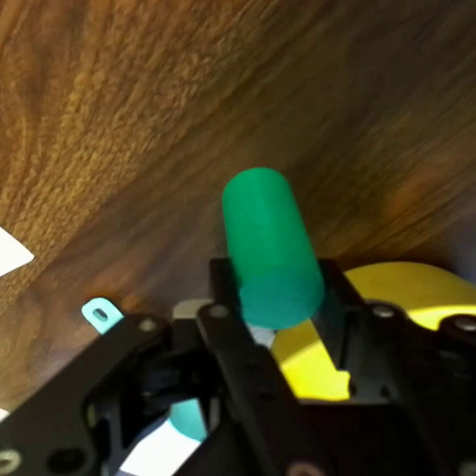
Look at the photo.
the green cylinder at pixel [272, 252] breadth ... 2.7 cm
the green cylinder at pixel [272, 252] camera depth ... 15.3 cm
